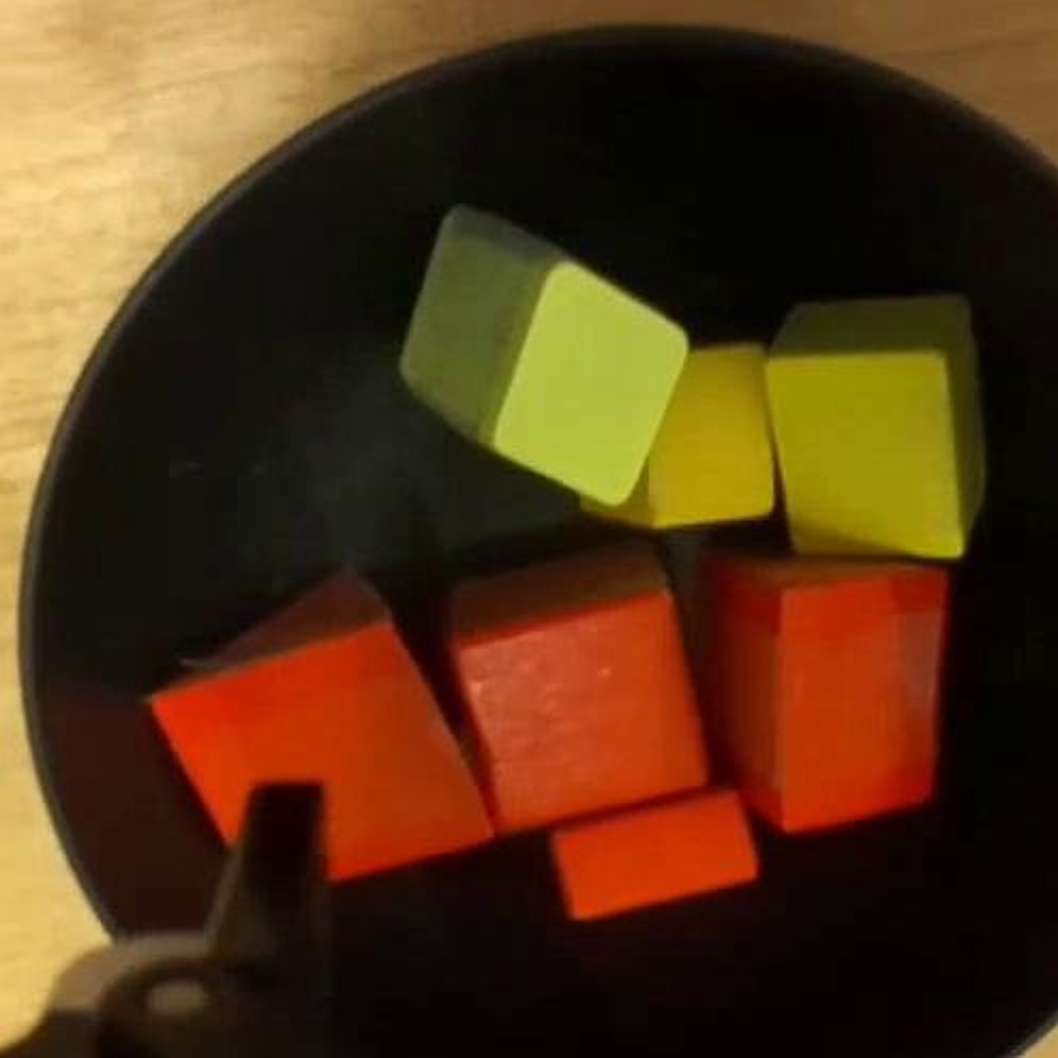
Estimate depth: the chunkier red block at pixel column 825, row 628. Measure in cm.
approx. 24.6 cm

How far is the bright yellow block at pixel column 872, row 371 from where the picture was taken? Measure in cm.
approx. 23.5 cm

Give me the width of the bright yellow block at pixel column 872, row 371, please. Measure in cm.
approx. 3.1 cm

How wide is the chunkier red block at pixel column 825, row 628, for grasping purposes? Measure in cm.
approx. 3.7 cm

